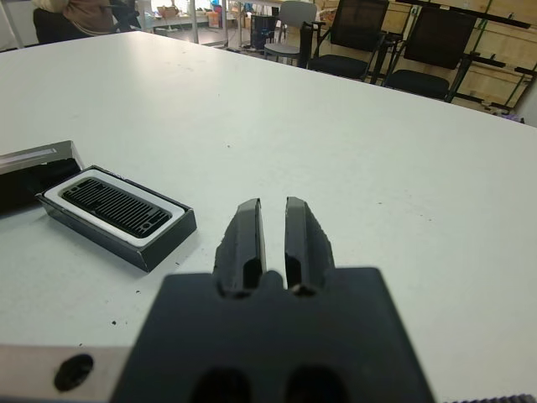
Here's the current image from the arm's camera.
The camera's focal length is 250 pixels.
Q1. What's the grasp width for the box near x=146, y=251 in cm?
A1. 5.3cm.

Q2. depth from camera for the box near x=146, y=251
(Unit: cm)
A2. 15.7cm.

